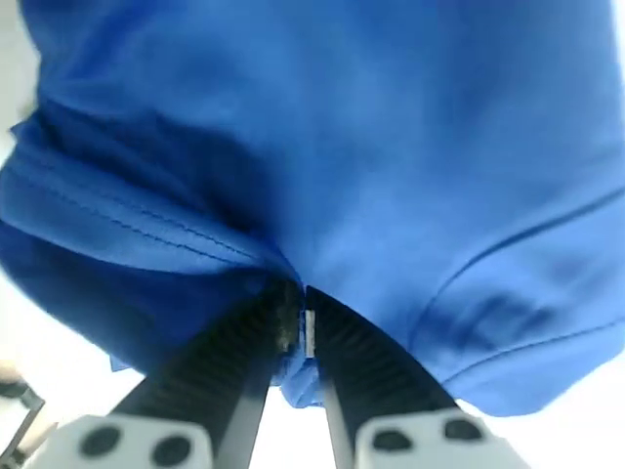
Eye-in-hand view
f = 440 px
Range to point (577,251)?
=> Roughly 5.0 inches.
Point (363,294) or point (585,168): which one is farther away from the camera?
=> That's point (363,294).
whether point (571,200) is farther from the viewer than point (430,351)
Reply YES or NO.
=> NO.
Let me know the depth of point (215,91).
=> Its depth is about 4.9 inches.
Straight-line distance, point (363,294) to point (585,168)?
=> About 3.0 inches apart.
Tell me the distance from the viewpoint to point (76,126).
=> It's about 5.3 inches away.
